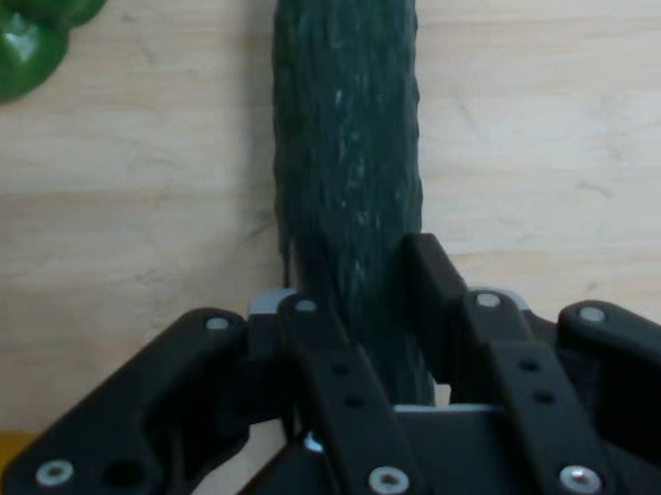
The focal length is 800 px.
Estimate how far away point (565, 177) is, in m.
0.244
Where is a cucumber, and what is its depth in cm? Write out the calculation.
Location: (346, 89)
Opposite edges: (275, 141), (418, 134)
Size in the image = sqrt((418 - 275)^2 + (141 - 134)^2) = 143 px
Physical size: about 3.5 cm
Distance from the camera = focal length * physical size / size in the image = 800 * 3.5 / 143 = 19.6 cm
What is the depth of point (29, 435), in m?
0.200
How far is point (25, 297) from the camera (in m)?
0.233
